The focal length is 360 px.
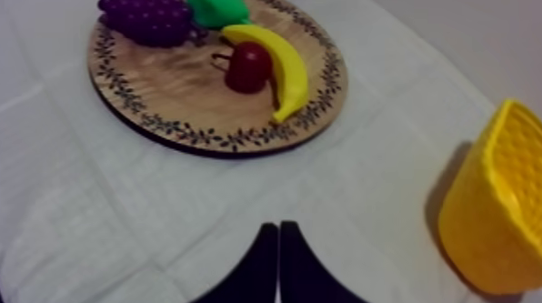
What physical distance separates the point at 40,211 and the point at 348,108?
1.117 feet

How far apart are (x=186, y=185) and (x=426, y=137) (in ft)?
1.006

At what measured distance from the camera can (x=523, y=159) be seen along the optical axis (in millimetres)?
403

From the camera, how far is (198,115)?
1.101ft

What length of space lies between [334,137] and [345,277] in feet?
0.499

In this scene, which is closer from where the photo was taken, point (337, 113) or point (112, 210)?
point (112, 210)

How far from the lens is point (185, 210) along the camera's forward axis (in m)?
0.278

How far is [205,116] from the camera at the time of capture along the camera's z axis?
337 mm

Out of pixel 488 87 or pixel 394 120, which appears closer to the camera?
pixel 394 120

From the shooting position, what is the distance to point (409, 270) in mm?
305

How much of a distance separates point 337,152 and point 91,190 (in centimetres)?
24.1

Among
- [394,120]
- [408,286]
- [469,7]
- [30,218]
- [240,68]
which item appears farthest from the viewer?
[469,7]

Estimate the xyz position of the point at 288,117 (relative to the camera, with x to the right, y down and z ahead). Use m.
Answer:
(0.018, -0.034, 0.358)

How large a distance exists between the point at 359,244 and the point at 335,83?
19.6 cm

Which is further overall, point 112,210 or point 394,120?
point 394,120

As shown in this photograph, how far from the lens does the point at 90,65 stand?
0.327 metres

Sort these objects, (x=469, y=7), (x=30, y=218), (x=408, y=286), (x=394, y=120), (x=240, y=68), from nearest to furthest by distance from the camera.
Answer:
(x=30, y=218)
(x=408, y=286)
(x=240, y=68)
(x=394, y=120)
(x=469, y=7)

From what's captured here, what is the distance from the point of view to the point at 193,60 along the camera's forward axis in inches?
15.14

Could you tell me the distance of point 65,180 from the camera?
257 mm

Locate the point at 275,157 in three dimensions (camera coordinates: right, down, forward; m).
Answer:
(0.004, 0.006, 0.336)

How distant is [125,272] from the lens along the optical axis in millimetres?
233

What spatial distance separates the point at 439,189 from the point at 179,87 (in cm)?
31.3

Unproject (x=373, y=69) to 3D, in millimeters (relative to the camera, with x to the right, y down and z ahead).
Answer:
(145, -117, 480)
